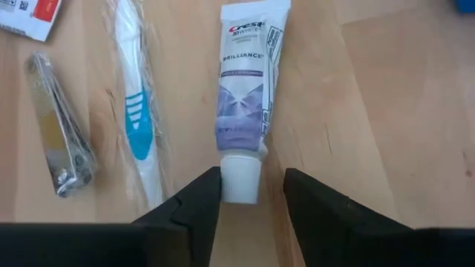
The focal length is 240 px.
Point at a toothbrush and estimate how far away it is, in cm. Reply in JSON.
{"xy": [139, 125], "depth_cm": 11.3}
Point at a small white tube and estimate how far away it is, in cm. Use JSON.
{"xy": [253, 21], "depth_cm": 11.1}
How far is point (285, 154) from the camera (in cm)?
11.3
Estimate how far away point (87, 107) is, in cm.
12.9
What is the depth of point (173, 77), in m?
0.127
